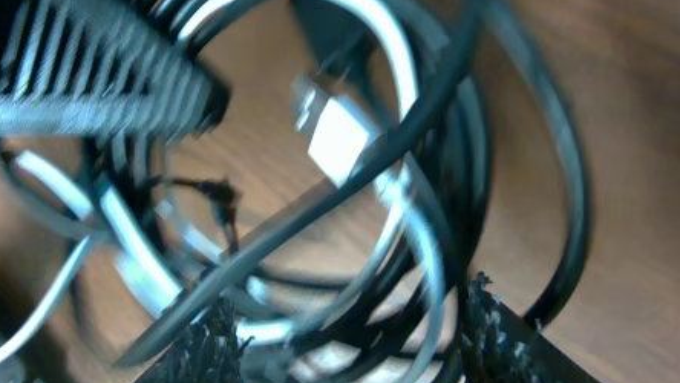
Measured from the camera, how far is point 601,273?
0.27 m

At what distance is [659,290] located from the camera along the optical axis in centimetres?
26.0

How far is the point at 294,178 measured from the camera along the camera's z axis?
353 millimetres

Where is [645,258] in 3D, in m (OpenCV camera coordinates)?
(0.161, 0.035, 0.265)

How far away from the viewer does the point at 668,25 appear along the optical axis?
28.3cm

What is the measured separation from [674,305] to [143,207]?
25.9cm

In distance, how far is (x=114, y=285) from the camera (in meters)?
0.39

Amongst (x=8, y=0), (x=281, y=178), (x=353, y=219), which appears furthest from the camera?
(x=281, y=178)

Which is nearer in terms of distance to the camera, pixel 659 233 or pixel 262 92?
pixel 659 233

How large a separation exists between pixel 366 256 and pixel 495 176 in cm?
9.4

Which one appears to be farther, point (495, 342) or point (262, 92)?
point (262, 92)

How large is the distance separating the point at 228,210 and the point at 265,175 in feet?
0.12

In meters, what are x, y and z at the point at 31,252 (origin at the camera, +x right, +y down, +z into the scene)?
(-0.271, 0.053, 0.434)

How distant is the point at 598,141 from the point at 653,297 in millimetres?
88

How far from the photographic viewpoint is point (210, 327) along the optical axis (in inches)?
3.50

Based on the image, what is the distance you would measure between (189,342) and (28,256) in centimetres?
43.3

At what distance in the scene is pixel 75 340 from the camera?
0.40 metres

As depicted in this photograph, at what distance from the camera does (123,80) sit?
0.13 meters

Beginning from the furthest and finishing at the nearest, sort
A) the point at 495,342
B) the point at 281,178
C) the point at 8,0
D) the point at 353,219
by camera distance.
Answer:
the point at 281,178 > the point at 353,219 > the point at 8,0 > the point at 495,342

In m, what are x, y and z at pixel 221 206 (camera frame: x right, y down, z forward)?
(-0.088, 0.010, 0.370)

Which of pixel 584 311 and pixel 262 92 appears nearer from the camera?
pixel 584 311

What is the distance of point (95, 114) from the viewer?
0.427 ft

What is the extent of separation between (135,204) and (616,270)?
0.24 metres
